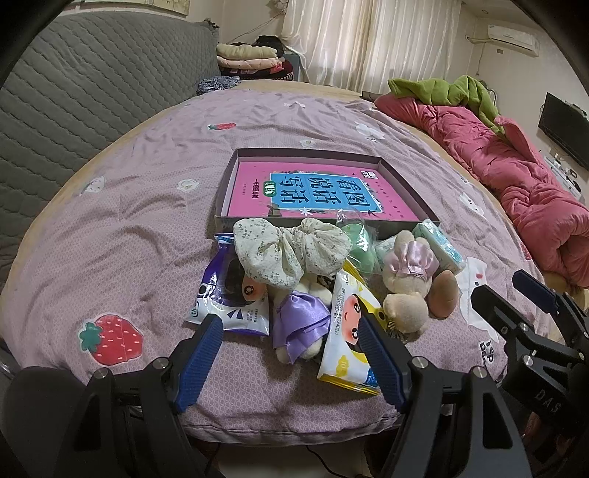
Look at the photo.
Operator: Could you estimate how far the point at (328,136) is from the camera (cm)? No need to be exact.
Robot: 50 cm from the camera.
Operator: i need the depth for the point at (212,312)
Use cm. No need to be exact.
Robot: That's 18 cm.
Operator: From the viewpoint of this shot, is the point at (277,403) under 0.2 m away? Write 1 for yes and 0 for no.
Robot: 1
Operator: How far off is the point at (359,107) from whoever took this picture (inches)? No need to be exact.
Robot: Looks like 31 in.
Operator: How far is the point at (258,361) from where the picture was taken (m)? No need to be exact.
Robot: It's about 0.18 m away.
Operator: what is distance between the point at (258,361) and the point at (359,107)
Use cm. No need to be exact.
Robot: I get 102 cm.
